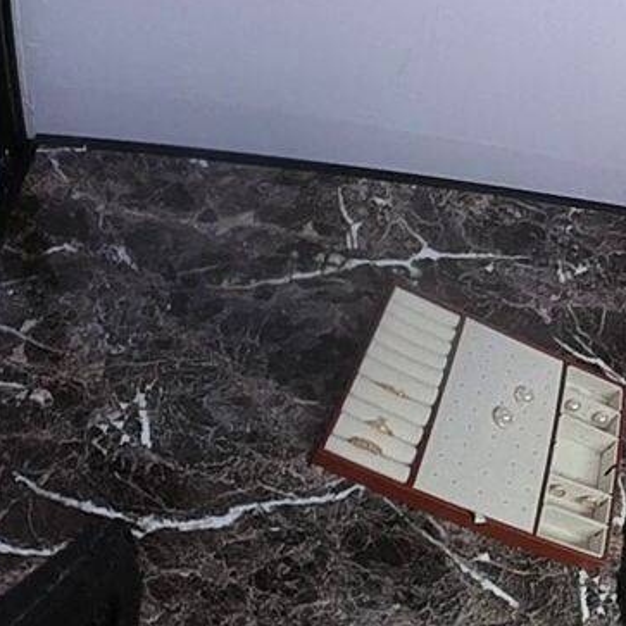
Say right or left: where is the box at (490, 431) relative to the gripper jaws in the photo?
right
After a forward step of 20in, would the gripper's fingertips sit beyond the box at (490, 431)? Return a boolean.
true
